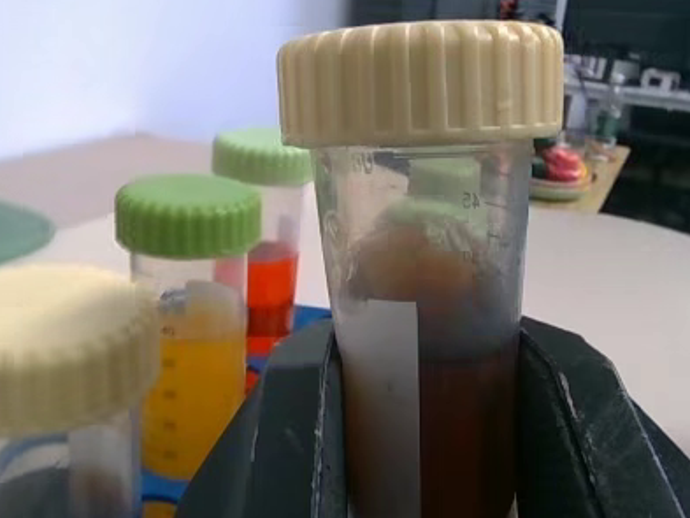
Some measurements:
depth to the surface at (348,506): 9cm
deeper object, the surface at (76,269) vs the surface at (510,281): The surface at (76,269)
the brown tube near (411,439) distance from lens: 8cm
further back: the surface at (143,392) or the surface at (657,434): The surface at (143,392)
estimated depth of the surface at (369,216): 8cm
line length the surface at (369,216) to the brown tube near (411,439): 3cm
